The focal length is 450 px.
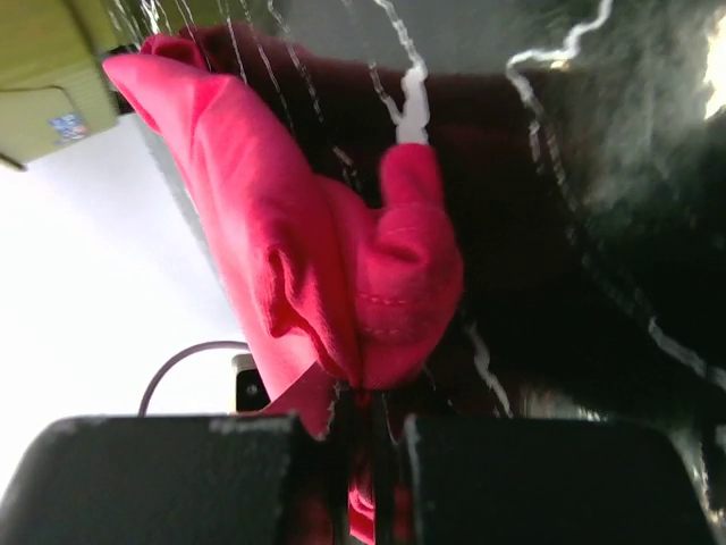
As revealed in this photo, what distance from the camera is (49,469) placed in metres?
0.032

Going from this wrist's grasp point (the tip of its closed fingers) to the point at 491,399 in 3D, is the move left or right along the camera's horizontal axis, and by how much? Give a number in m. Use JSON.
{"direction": "right", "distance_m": 0.036}

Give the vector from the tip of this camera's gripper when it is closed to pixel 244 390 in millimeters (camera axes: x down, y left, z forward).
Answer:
(67, 92, 190)

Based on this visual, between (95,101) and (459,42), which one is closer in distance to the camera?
(459,42)

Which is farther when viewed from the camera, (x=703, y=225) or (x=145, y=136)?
(x=145, y=136)

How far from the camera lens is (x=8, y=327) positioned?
0.704 metres

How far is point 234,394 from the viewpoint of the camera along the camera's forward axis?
1.122ft

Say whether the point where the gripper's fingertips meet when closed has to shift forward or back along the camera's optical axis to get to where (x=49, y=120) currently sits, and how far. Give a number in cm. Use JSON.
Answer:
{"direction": "forward", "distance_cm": 34.0}

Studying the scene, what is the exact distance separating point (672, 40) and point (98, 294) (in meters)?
0.868

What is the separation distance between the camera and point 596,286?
7.2 centimetres

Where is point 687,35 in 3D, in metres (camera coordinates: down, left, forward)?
(-0.025, -0.033, 0.046)

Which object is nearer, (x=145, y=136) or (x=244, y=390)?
(x=244, y=390)

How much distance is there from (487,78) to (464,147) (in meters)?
0.014

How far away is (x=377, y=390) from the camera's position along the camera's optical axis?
94 mm

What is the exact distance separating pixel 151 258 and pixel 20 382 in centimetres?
28.9

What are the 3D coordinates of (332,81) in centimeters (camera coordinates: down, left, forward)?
(-4.9, 0.9, 11.2)

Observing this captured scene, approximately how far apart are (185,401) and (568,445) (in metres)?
0.968

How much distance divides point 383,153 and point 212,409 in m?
0.932

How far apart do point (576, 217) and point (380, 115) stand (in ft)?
0.170

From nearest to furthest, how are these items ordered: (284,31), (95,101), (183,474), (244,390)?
(183,474) < (284,31) < (244,390) < (95,101)

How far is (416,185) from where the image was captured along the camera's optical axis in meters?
0.093

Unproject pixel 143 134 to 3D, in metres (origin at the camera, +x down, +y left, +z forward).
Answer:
(-0.223, 0.350, 0.689)

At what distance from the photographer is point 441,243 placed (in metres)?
0.091

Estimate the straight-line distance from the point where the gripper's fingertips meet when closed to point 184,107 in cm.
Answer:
10.0

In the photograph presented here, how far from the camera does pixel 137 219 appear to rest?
2.475 feet

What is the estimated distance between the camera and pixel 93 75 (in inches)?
17.38

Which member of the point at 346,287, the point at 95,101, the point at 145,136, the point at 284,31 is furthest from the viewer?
the point at 145,136
